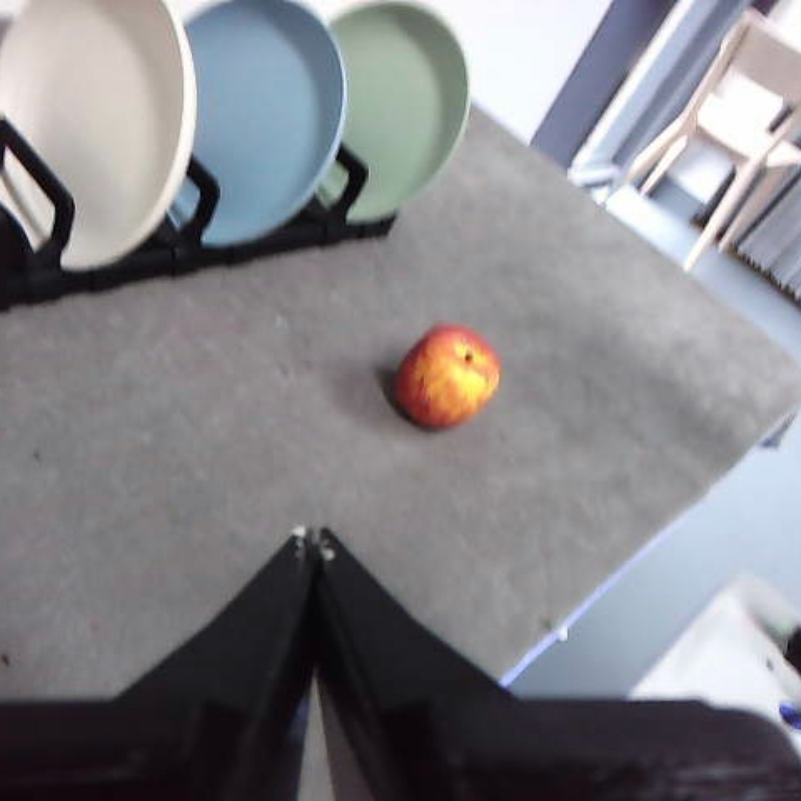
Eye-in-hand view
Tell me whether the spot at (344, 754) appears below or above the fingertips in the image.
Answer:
below
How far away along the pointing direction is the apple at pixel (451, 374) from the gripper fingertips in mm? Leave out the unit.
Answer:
387
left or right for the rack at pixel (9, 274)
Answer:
left
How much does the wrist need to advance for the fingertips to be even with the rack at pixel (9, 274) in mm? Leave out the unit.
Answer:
376
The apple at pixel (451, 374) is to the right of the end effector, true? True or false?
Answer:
true
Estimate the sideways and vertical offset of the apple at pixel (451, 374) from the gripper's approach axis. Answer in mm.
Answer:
right by 97, down by 96
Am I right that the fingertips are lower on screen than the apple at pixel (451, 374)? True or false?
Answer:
true
